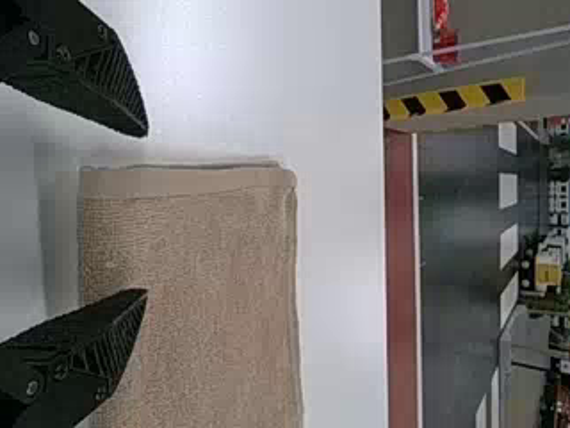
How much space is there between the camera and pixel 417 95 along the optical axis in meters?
1.90

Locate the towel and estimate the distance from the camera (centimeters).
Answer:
[207, 268], 25.3 centimeters

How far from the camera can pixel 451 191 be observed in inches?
145.59

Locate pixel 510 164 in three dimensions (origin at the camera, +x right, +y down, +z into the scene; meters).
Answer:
(3.880, -0.845, 6.534)

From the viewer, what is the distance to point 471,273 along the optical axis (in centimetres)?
434.3

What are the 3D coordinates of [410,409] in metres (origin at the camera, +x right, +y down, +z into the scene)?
(0.939, 1.457, 2.853)

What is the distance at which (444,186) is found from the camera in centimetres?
352.2

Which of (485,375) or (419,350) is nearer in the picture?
(419,350)

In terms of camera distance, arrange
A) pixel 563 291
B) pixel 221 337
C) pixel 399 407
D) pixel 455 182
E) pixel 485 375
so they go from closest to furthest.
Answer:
pixel 221 337 < pixel 399 407 < pixel 455 182 < pixel 485 375 < pixel 563 291

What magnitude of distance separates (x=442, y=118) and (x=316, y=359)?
82.45 inches

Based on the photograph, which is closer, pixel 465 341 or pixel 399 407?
pixel 399 407

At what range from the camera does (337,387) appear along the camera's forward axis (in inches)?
15.64

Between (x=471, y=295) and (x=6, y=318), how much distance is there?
4806 mm

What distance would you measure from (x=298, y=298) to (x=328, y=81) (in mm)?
211

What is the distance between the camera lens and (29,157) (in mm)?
187

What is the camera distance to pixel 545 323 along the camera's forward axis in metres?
8.43

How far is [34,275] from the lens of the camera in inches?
7.50

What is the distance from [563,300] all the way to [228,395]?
8819 mm
